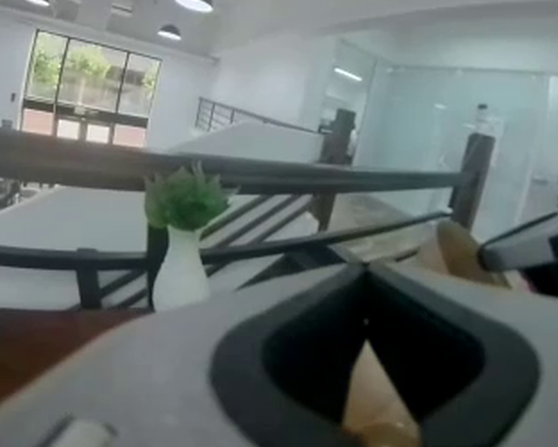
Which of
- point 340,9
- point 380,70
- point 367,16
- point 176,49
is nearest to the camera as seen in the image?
point 367,16

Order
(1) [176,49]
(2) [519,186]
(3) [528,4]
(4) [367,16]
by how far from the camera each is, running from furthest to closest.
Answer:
(1) [176,49] → (2) [519,186] → (4) [367,16] → (3) [528,4]

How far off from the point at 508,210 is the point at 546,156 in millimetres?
820

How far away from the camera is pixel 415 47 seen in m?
3.17

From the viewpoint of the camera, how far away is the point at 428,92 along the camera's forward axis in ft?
10.61

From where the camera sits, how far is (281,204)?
246.8cm

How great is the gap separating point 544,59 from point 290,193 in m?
3.64

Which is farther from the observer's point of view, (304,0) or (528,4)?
(304,0)

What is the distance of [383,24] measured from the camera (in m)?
1.84

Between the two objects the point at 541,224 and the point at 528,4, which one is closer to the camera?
the point at 541,224

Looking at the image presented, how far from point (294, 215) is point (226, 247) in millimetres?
1915

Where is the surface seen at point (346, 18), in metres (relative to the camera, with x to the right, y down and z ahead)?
(0.562, -1.955, 2.043)

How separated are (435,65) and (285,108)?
7.807ft

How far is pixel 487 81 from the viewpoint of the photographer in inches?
97.55

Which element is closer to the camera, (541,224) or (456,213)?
(541,224)

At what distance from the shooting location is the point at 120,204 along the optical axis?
192.6 centimetres

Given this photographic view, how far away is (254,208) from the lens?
233.5cm

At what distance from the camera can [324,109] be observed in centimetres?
356.3

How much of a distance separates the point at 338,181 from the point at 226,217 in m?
1.58

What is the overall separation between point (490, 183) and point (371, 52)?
261.1 cm

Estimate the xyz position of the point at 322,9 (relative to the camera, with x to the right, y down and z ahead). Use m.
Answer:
(0.362, -2.304, 2.315)

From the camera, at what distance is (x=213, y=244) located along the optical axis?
2.29 meters

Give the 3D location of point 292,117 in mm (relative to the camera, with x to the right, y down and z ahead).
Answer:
(134, -1360, 3346)
